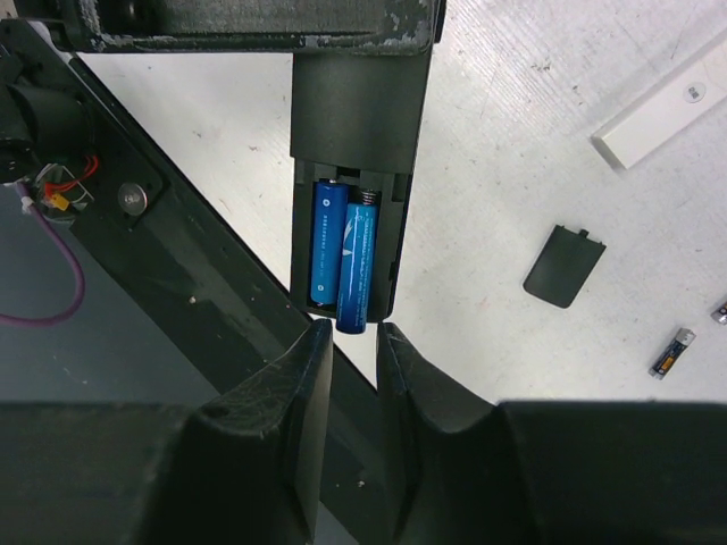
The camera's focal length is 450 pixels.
the spot at pixel (245, 211) camera distance ... 39.0 cm
the spot at pixel (696, 206) vs the spot at pixel (395, 351) closest ... the spot at pixel (395, 351)
camera depth of the spot at pixel (24, 342) ... 50.2 cm
the spot at pixel (679, 39) z distance from camera ... 28.1 cm
depth of the spot at pixel (102, 84) ... 39.2 cm
